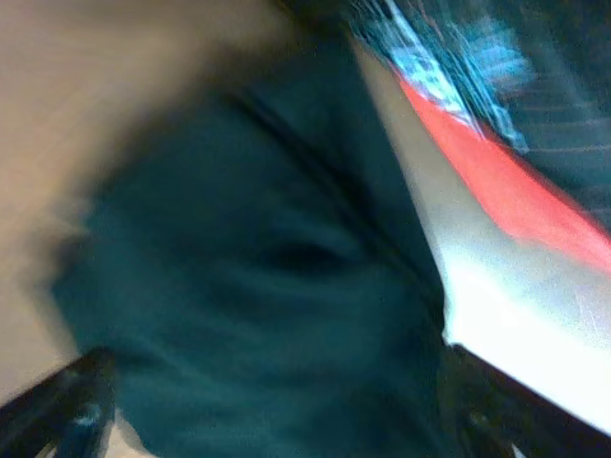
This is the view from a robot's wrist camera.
> Quick one: is the black garment seen at (x=250, y=281) leftward of the tool tip? Write 1 for yes and 0 for no.
1
> How far should the end effector advance along its axis to be level with the black garment seen at (x=250, y=281) in cm? Number only.
13.0
